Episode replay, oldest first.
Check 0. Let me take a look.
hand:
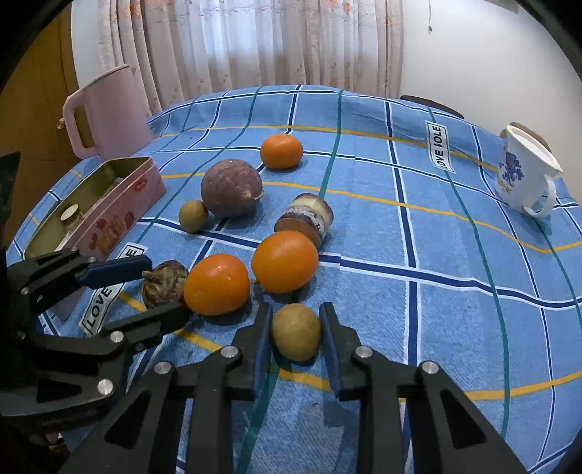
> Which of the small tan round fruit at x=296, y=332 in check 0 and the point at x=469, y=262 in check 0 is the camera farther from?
the point at x=469, y=262 in check 0
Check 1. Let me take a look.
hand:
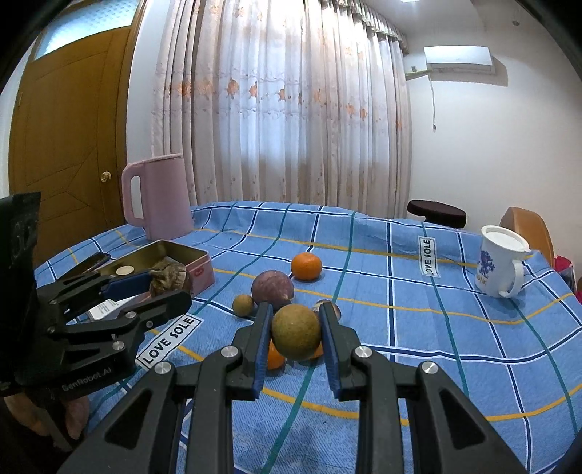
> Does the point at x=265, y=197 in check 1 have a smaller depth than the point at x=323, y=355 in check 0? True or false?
false
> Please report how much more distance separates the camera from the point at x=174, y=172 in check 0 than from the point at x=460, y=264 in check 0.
about 5 inches
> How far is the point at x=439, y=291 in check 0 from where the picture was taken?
about 5 inches
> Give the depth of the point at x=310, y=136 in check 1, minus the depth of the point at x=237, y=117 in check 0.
41 inches
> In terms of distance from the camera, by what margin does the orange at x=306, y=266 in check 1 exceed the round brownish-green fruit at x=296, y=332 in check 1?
about 9 inches
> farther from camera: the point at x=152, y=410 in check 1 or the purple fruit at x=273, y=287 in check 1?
the purple fruit at x=273, y=287 in check 1
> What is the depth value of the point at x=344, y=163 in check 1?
about 64 inches
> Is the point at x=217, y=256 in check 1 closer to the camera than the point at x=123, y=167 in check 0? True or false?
false
